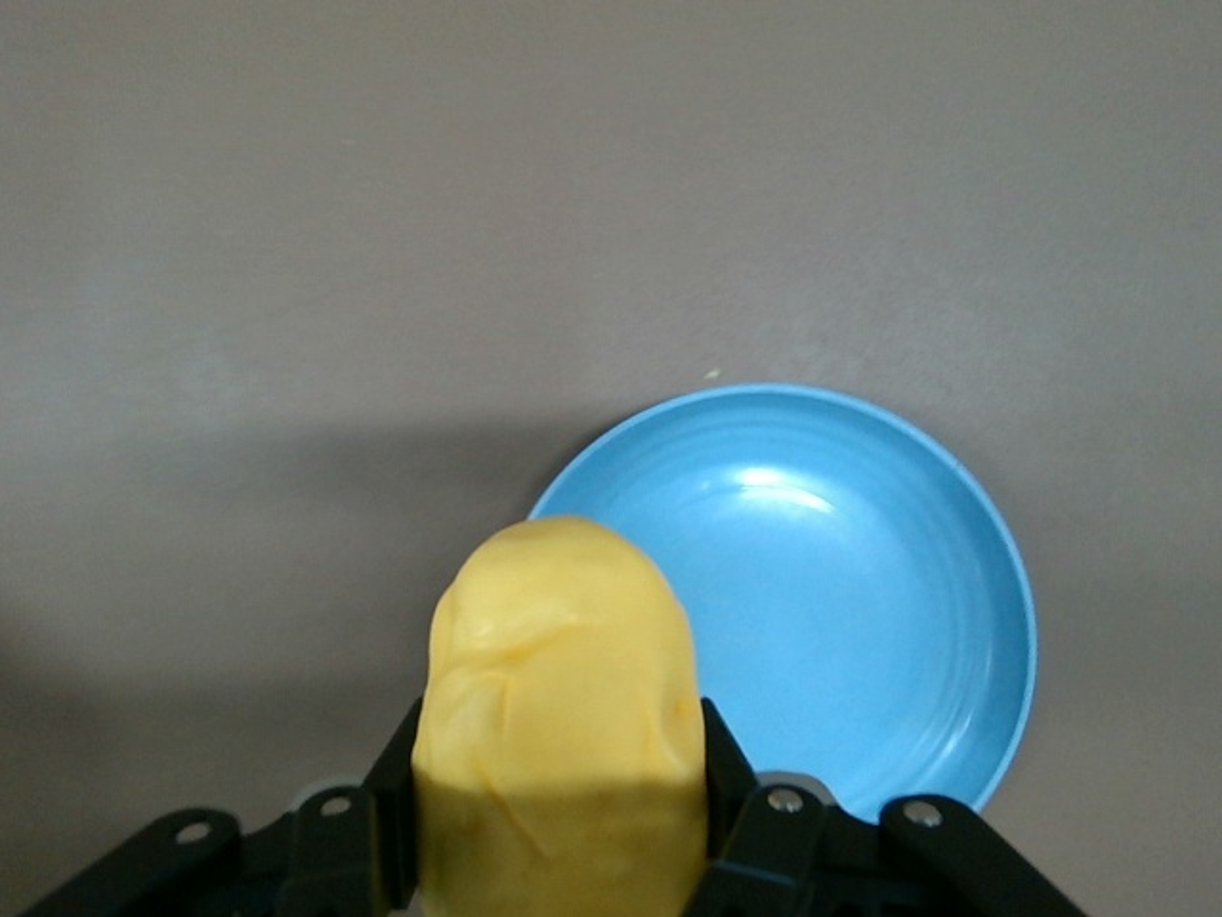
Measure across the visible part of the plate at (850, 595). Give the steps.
Physical span ≈ 17.9 cm
Edge pixels: (666, 402), (1002, 776)
Apparent span = √((1002 − 666)² + (776 − 402)²) = 503 px
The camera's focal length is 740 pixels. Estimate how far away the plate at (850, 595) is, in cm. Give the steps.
Depth = focal length × physical span / apparent span = 740 × 17.9 / 503 = 26.3 cm
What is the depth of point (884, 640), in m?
0.279
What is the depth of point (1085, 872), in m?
0.286
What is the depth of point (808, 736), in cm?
28.3
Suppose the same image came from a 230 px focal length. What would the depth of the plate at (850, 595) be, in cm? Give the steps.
Depth = focal length × physical span / apparent span = 230 × 17.9 / 503 = 8.2 cm
